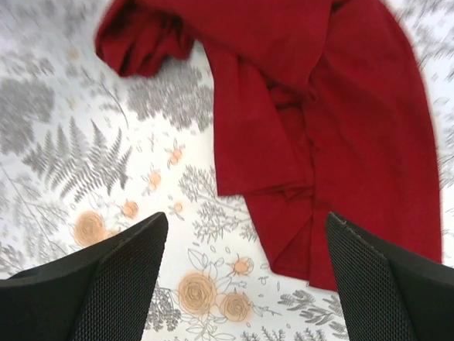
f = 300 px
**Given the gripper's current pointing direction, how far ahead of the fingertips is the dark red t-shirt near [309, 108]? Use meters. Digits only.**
0.156

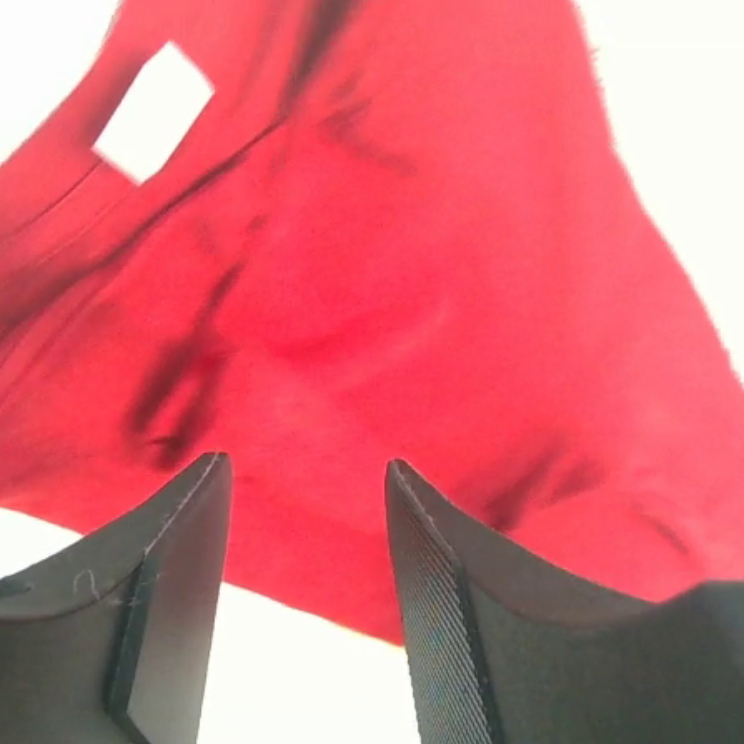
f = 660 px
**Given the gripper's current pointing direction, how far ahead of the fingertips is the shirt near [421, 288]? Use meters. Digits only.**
0.097

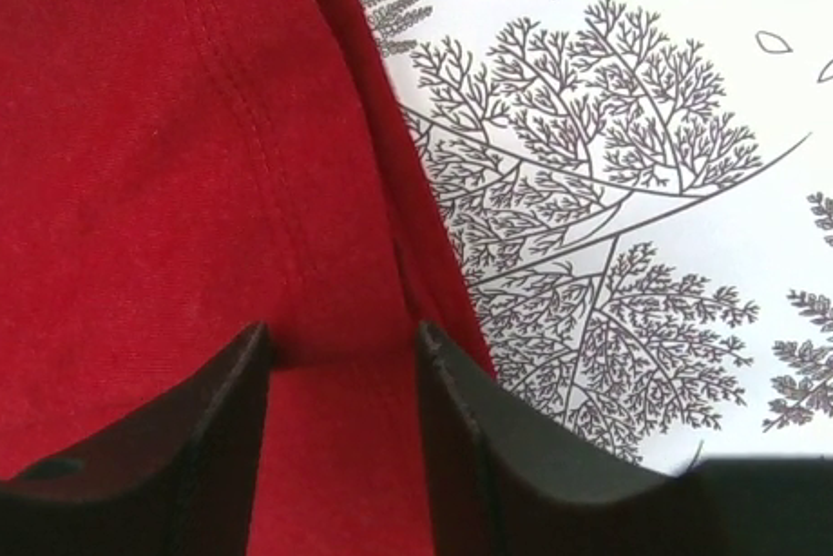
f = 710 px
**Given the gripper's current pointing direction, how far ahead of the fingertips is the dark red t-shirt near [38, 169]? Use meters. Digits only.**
0.039

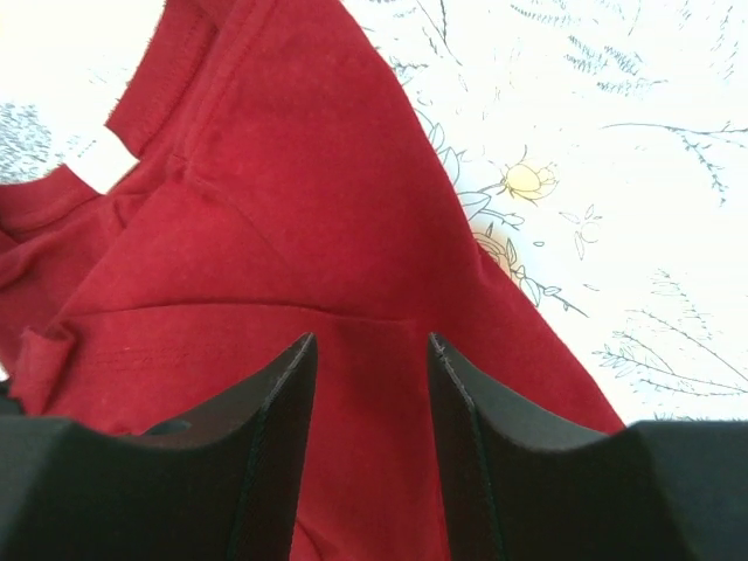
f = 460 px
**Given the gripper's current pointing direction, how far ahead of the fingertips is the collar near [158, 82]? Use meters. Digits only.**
0.121

